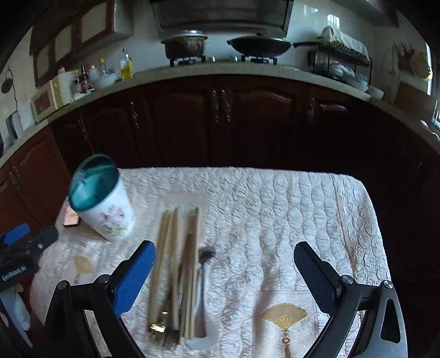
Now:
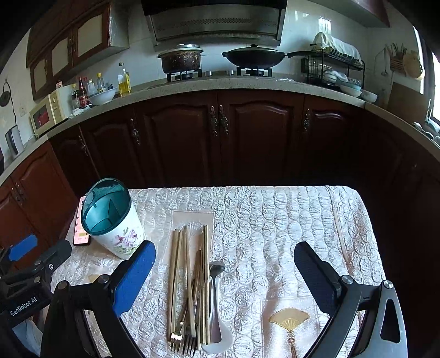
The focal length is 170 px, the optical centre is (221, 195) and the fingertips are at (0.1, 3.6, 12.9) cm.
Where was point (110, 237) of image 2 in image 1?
[96, 214]
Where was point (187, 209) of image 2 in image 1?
[180, 190]
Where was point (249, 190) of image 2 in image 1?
[247, 171]
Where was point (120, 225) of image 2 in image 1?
[106, 202]
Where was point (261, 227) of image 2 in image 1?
[259, 212]
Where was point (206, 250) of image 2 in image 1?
[196, 234]
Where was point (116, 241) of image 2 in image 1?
[101, 219]
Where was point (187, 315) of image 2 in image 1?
[171, 304]
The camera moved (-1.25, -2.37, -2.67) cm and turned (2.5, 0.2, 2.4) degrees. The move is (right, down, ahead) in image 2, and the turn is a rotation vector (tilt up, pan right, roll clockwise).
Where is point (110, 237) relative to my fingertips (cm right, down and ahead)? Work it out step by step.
Same point in image 1: (96, 214)
Lens distortion: too large to triangulate
Depth ≈ 24.7 cm
Right of the camera ≈ -19.5 cm
Down from the camera ≈ 7.3 cm
Offset = (right, down, depth) - fingertips = (-19.5, 7.3, 24.7) - (0.1, 3.6, 12.9) = (-19.6, 3.7, 11.8) cm
Between the fingers? no
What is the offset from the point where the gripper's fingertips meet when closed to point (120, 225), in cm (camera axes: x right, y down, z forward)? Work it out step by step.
Same point in image 1: (106, 202)
Lens distortion: too large to triangulate
Depth ≈ 25.2 cm
Right of the camera ≈ -17.5 cm
Down from the camera ≈ 5.1 cm
Offset = (right, down, depth) - fingertips = (-17.5, 5.1, 25.2) - (0.1, 3.6, 12.9) = (-17.6, 1.5, 12.3) cm
Between the fingers? no
